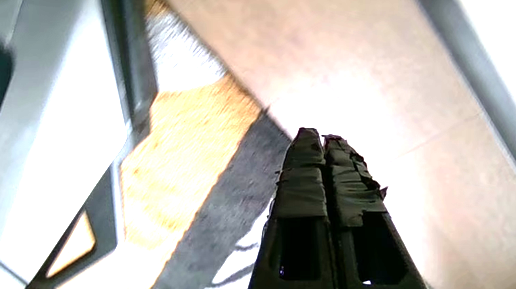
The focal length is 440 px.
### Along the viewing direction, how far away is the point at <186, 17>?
Maybe 0.515 m.

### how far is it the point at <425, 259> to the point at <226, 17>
Roughly 0.479 m.

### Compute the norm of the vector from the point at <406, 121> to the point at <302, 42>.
Just about 0.174 m.

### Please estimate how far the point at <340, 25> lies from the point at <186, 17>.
It's about 0.181 m.

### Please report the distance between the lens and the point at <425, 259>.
It's 0.670 m away.

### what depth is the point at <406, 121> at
Depth: 0.563 m.

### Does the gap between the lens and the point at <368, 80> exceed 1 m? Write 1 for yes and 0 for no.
0

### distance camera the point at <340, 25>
0.507 m, roughly.

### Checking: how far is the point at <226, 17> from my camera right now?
The depth is 0.513 m.

